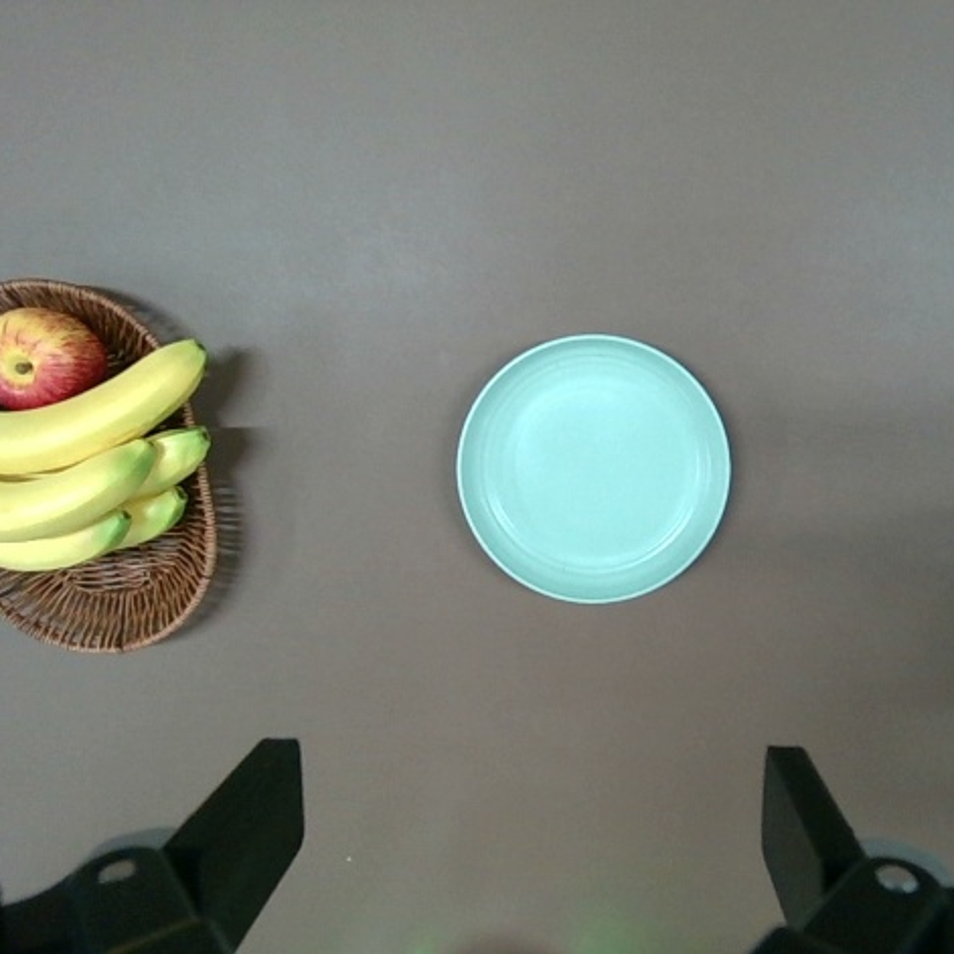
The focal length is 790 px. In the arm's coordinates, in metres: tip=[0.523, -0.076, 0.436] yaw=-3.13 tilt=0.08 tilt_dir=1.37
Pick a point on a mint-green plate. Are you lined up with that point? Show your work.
Mint-green plate: at (592, 464)
Where the gripper would land: (580, 479)
Error right in the image ≈ 0.009 m
Error up in the image ≈ 0.012 m
Image right, in the arm's axes = (cos(yaw), sin(yaw)) = (cos(-3.13), sin(-3.13)) = (-1.000, -0.012)
Image up, in the arm's axes = (-sin(yaw), cos(yaw)) = (0.012, -1.000)
Move = error right × image right + error up × image up = 0.009 × (-1.000, -0.012) + 0.012 × (0.012, -1.000) = (-0.009, -0.012) m
Target = tip + move = (0.523, -0.076) + (-0.009, -0.012) = (0.514, -0.088) m
Length of the move = √((-0.009)² + (-0.012)²) = 0.015 m
Lined up (within 0.02 m)? 0.015 < 0.02, so yes
